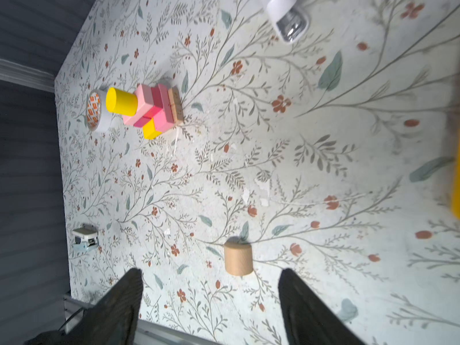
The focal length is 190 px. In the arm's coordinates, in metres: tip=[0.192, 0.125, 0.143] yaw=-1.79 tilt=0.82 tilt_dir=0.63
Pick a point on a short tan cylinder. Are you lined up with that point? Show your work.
Short tan cylinder: at (239, 262)
Spot straight below the gripper: (291, 224)
Offset right in the picture: about -0.054 m
Offset up in the picture: about -0.046 m
Picture right, in the arm's axes = (cos(yaw), sin(yaw)) = (cos(-1.79), sin(-1.79)) = (-0.217, -0.976)
Picture up, in the arm's axes = (-sin(yaw), cos(yaw)) = (0.976, -0.217)
Move = offset right * picture right + offset up * picture up = -0.054 * (-0.217, -0.976) + (-0.046) * (0.976, -0.217) = (-0.033, 0.063) m
New position = tip + move = (0.192, 0.125) + (-0.033, 0.063) = (0.159, 0.188) m
Distance to move = sqrt((-0.033)^2 + 0.063^2) = 0.071 m
Lined up (within 0.02 m)? 0.071 >= 0.02, so no
